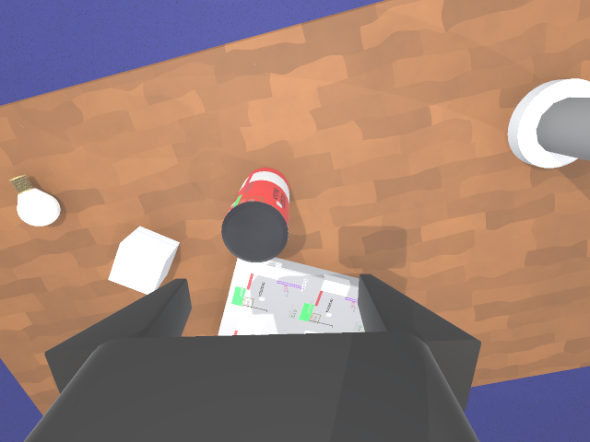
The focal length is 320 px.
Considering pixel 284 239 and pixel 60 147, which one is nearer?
pixel 284 239

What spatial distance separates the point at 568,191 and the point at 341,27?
32.5 cm

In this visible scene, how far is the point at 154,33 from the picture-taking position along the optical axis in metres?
0.899

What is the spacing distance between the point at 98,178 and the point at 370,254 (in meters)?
0.337

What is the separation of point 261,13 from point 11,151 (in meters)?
0.756

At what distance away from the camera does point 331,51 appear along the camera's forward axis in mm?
324

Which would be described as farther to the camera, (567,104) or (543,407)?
(543,407)

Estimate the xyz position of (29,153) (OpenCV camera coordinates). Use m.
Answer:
(-0.297, -0.076, 0.359)

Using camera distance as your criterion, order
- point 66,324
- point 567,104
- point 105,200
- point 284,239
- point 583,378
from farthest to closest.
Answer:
point 583,378
point 66,324
point 105,200
point 567,104
point 284,239

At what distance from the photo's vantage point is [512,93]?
0.340 metres

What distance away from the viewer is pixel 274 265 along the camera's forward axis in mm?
388

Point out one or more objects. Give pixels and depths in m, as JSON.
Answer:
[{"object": "can", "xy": [258, 217], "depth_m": 0.246}, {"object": "book", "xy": [289, 300], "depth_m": 0.405}, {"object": "bulb", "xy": [35, 203], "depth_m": 0.346}, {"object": "cube", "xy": [143, 260], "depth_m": 0.352}]

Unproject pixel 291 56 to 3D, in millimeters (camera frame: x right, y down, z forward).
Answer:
(-3, -167, 326)

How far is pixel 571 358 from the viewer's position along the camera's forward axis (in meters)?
0.474

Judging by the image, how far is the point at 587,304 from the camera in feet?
1.441

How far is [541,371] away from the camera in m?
0.483

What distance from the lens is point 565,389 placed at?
4.622 feet

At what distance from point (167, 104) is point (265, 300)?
0.253 m
